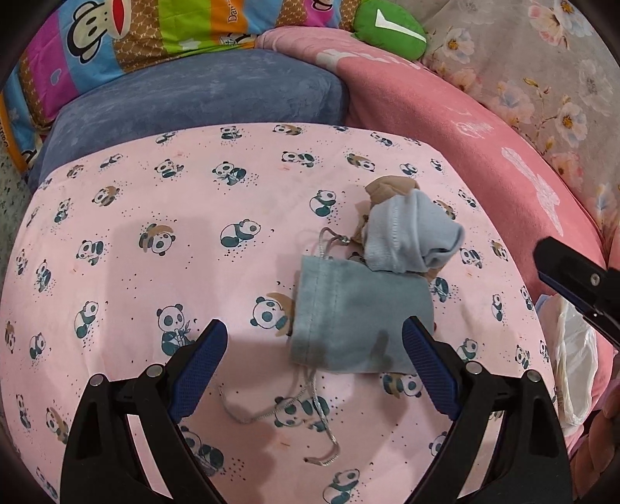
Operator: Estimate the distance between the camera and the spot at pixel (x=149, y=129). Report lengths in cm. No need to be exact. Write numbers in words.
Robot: Twenty-six centimetres
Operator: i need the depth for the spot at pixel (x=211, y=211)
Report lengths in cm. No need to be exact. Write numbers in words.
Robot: Eighteen centimetres
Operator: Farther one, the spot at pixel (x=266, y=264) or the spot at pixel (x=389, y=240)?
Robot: The spot at pixel (x=266, y=264)
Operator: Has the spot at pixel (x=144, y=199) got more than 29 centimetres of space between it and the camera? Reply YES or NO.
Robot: NO
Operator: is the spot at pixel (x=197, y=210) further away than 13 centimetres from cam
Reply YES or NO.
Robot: YES
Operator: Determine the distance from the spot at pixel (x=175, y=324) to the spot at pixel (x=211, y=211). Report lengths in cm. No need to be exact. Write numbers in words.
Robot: Ten centimetres
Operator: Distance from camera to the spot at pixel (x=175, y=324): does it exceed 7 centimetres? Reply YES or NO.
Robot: YES
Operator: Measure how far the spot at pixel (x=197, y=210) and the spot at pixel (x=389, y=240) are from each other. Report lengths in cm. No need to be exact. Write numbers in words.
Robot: Fifteen centimetres
